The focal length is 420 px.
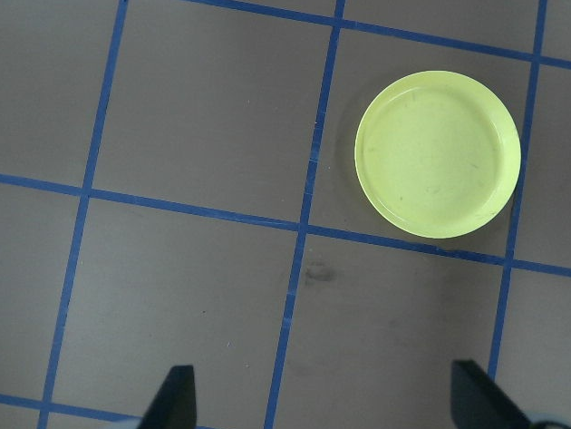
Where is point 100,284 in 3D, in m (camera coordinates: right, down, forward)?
(-0.204, 0.077, 0.464)

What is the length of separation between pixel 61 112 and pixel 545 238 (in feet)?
1.852

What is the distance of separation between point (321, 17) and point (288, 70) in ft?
0.235

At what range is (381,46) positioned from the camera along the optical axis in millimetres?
478

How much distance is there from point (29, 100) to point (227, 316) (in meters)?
0.326

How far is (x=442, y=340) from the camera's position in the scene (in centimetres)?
46.8

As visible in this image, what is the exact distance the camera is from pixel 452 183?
1.545ft

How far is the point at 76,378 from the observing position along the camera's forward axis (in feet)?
1.510

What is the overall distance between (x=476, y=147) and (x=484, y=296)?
0.169 m

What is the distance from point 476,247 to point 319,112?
234mm

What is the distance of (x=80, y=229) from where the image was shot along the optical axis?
1.527 feet

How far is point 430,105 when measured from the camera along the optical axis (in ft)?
1.551

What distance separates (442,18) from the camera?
18.91 inches

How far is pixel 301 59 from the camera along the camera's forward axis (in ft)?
1.562

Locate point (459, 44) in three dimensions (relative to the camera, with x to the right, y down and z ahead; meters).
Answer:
(0.200, -0.195, 0.480)

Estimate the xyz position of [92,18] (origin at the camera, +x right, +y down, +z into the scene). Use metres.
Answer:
(-0.217, -0.221, 0.473)

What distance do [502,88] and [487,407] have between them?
45.6 centimetres

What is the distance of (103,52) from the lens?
472 millimetres
